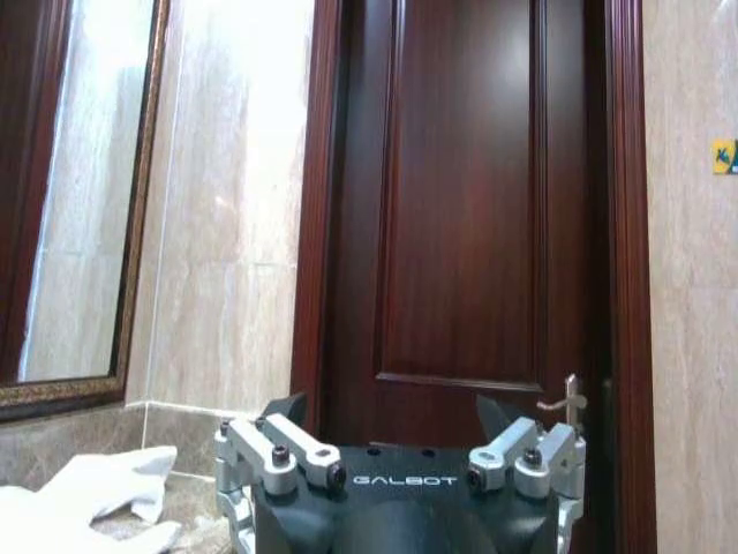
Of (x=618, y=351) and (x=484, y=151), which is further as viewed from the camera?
(x=484, y=151)

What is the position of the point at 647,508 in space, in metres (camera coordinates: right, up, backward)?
(0.583, -0.358, -0.790)

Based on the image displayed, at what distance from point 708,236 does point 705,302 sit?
0.119m

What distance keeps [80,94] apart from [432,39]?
1.040m

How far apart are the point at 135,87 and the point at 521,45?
111.3cm

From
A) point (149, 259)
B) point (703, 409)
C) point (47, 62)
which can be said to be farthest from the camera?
point (47, 62)

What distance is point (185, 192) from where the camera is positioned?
1.022 m

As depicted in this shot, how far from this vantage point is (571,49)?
1.049 metres

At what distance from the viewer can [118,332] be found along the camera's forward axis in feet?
2.776

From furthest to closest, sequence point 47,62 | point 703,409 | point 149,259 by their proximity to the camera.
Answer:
point 47,62
point 149,259
point 703,409

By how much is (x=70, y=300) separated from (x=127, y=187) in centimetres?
27.0

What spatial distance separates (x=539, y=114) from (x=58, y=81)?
139.6 cm

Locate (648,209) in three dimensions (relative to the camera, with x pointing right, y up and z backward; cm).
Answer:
(65.6, 13.1, -88.5)

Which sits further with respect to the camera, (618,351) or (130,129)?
(130,129)

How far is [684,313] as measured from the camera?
0.848m

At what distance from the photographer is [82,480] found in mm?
675

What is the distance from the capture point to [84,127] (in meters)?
1.079

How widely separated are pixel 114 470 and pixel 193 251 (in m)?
0.434

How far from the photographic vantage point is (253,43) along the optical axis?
1.050 metres

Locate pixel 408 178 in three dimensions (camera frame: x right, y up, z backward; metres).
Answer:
(0.102, 0.221, -1.059)

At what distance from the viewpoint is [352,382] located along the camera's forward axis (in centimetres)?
100.7

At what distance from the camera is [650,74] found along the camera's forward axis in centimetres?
92.0

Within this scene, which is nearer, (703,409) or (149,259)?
(703,409)
